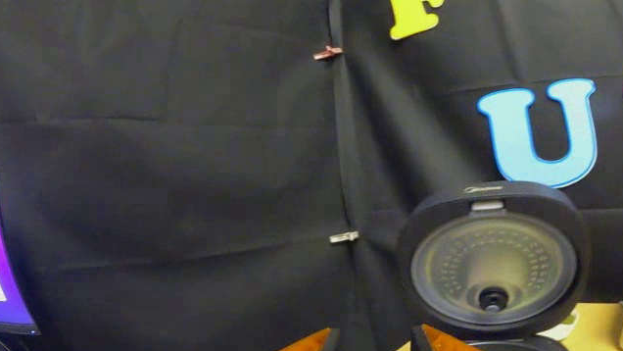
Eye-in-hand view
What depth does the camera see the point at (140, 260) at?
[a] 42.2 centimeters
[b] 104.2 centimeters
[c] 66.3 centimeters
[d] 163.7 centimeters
c

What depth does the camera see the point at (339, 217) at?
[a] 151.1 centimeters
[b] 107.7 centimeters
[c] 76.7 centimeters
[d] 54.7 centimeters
b

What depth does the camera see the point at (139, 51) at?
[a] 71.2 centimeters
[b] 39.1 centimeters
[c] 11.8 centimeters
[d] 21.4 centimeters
a

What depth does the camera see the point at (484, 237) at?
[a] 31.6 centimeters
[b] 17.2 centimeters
a

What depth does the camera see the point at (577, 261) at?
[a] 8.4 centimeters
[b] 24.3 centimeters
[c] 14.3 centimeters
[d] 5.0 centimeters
b

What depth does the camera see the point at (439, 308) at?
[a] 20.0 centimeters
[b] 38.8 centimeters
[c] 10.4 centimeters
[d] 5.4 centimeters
b

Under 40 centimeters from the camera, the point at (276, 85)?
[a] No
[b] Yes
a

